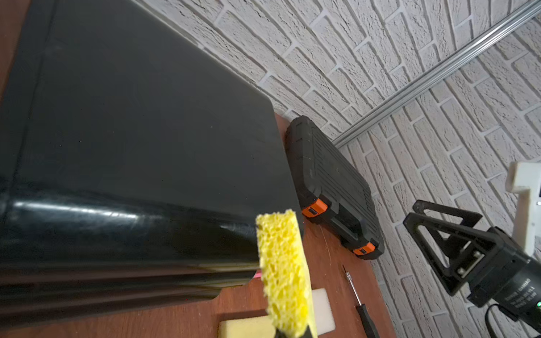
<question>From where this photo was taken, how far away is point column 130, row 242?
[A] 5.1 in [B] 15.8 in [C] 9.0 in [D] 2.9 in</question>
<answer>A</answer>
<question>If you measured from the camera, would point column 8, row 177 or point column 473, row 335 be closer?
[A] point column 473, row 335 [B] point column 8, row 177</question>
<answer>B</answer>
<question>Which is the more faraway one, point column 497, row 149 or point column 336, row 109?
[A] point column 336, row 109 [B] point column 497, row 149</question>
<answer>A</answer>
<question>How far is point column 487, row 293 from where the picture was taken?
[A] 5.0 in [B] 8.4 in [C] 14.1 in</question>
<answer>B</answer>
